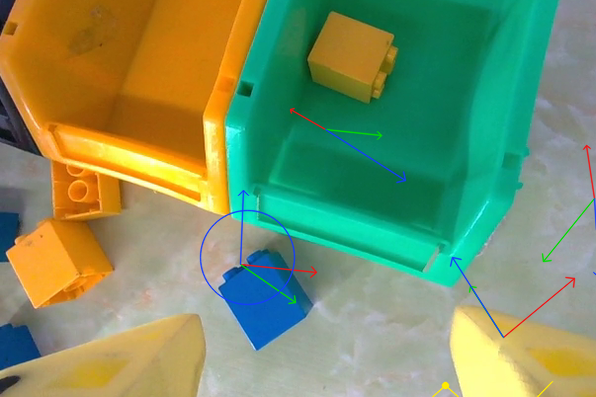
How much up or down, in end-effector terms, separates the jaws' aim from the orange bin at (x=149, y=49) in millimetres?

up 42 millimetres

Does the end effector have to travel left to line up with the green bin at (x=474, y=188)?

no

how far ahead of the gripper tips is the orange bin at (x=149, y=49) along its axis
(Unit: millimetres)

201 millimetres

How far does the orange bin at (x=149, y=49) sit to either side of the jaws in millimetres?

left 116 millimetres

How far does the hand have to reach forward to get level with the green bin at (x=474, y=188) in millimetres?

83 millimetres

